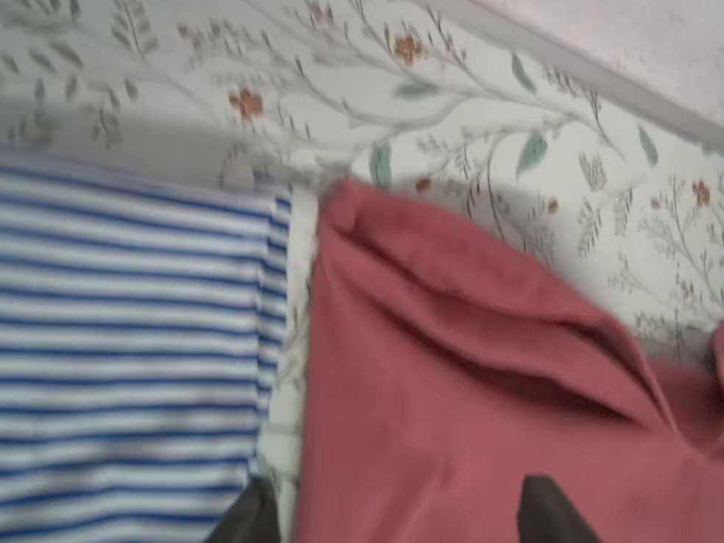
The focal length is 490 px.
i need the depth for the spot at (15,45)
20.1 centimetres.

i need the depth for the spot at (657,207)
30.6 centimetres.

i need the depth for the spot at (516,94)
27.5 centimetres.

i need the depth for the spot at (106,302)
19.0 centimetres.

